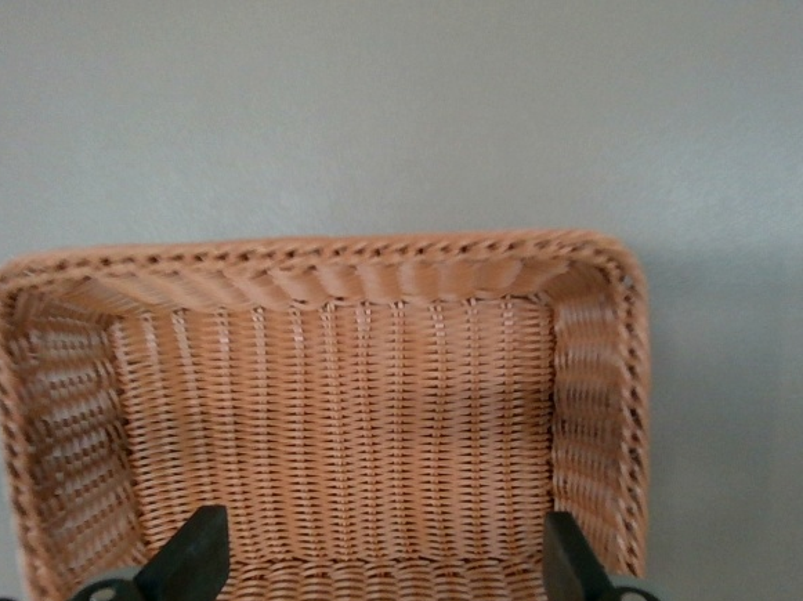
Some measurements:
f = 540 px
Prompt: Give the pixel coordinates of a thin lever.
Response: Thin lever not visible

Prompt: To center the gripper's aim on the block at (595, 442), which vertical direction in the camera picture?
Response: Block not found

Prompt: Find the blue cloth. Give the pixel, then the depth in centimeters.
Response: Blue cloth not found

